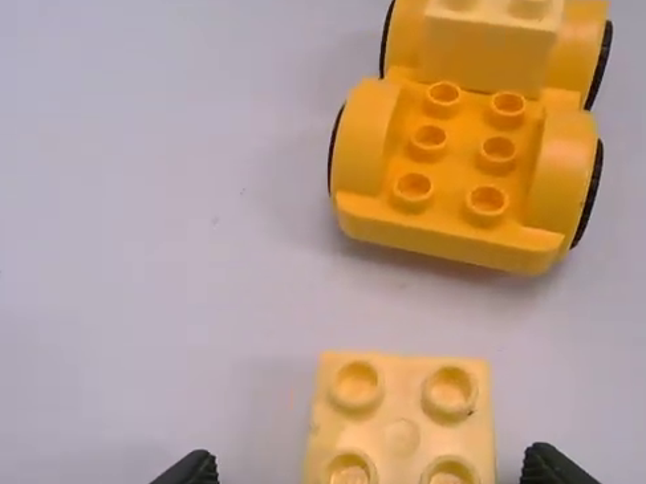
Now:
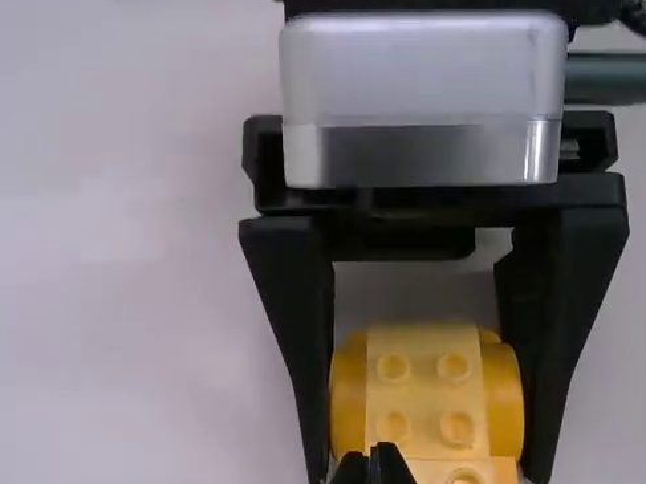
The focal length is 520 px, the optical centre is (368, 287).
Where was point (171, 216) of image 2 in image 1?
out of view
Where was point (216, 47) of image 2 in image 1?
out of view
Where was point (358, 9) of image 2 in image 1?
moved
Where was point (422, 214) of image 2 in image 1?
out of view
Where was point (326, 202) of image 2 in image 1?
out of view
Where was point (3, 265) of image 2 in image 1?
out of view
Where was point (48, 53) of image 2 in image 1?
out of view
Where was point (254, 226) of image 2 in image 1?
moved
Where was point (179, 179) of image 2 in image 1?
out of view
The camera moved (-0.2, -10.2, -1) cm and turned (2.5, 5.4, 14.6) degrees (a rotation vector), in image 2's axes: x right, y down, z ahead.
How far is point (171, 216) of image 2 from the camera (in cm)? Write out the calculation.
In image 1: out of view, so can't triangulate
Depth by eye ≈ 23.9 cm
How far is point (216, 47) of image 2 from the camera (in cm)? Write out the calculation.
In image 1: out of view, so can't triangulate
Depth by eye ≈ 31.3 cm
